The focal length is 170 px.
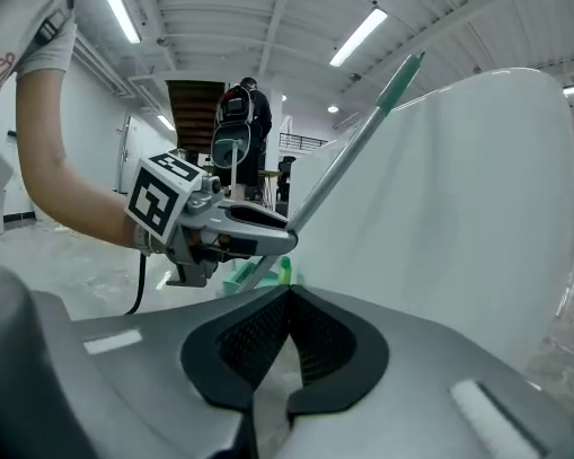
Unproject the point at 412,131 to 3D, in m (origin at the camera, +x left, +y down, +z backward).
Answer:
(-0.174, -0.132, -0.177)

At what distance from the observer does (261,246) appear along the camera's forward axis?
0.611 feet

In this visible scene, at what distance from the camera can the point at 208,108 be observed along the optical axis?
3.132m

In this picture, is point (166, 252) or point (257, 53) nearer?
point (166, 252)

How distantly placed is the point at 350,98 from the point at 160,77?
4036 millimetres

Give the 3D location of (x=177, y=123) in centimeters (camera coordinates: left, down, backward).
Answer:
(275.9, -253.8, -331.7)

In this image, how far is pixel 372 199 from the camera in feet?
0.868

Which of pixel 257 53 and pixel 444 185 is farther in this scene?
pixel 257 53

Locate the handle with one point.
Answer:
(358,143)

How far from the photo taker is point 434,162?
0.513 ft

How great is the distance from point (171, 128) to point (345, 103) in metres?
5.285

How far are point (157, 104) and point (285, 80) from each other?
3.286 meters

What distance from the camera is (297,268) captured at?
0.601 meters

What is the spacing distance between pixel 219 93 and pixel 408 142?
13.599 feet

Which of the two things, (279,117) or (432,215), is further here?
(279,117)

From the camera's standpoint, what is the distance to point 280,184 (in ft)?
13.110

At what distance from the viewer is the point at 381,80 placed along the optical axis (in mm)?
2155

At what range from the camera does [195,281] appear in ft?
0.727
